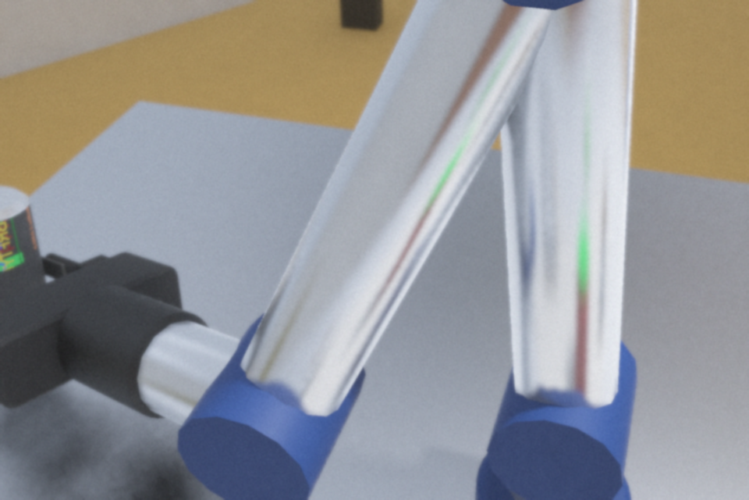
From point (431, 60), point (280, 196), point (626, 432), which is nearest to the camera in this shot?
point (431, 60)

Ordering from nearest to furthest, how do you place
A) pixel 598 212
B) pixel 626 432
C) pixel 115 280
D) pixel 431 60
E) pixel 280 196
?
pixel 431 60 < pixel 598 212 < pixel 626 432 < pixel 115 280 < pixel 280 196

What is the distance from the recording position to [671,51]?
9.785ft

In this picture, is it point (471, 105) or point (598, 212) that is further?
point (598, 212)

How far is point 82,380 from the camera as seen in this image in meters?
0.435

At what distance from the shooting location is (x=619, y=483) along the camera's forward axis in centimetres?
38.3

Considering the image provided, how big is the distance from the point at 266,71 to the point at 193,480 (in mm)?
2600

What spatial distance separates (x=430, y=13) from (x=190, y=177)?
0.539m

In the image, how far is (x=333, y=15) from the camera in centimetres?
336.3

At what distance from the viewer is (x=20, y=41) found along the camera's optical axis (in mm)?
2984

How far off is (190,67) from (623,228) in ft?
9.398

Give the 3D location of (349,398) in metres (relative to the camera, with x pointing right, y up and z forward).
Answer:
(-0.012, -0.070, 0.386)

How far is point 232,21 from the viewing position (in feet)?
10.983

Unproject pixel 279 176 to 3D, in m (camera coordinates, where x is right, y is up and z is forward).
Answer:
(-0.090, 0.069, 0.777)

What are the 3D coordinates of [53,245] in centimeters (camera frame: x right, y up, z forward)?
(-27.5, 0.4, 70.4)

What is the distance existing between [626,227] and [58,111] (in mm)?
2489

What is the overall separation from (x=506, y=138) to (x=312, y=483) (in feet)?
0.548

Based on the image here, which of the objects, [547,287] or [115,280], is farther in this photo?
[115,280]

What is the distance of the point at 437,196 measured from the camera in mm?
305

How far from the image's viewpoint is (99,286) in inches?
18.51

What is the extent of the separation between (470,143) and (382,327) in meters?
0.094

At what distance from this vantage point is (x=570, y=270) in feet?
1.094

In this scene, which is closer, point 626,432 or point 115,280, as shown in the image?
point 626,432
